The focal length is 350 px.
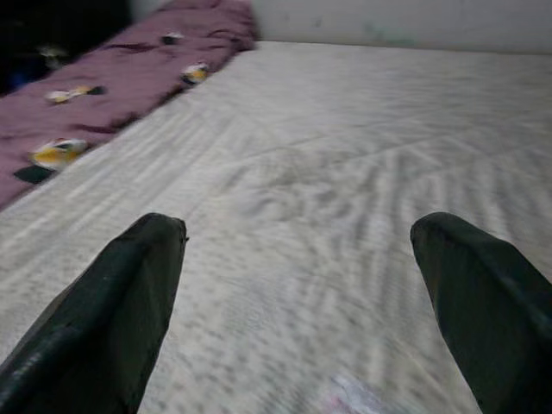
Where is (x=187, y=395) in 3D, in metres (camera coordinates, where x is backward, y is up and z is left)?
(-0.297, -0.161, 0.075)

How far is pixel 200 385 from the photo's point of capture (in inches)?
11.93

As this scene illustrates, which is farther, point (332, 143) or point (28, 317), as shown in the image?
point (332, 143)

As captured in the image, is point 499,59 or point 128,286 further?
point 499,59

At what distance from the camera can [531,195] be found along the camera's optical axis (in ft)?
1.634

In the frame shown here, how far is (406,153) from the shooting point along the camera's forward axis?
0.603 metres

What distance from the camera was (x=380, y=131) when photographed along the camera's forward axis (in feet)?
2.204

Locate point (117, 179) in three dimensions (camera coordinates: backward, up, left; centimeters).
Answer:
(-57.5, 4.2, 25.9)

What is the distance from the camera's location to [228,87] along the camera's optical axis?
898mm

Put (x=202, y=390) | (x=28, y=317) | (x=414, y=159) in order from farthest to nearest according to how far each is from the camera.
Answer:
(x=414, y=159), (x=28, y=317), (x=202, y=390)

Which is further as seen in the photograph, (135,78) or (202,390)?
(135,78)

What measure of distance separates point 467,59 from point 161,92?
0.856 metres

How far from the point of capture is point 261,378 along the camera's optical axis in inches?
12.01

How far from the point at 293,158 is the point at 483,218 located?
0.982 ft

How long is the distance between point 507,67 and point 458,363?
111.1 cm

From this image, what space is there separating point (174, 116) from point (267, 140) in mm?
245

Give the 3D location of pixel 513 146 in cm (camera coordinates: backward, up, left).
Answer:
(-61.1, 10.4, -41.7)

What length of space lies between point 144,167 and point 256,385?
1.409 feet

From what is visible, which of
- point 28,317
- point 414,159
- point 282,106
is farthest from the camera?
point 282,106

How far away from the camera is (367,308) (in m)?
0.357

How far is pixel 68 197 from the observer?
54.1 centimetres

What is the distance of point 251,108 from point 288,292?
522 mm

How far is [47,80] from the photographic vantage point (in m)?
0.932
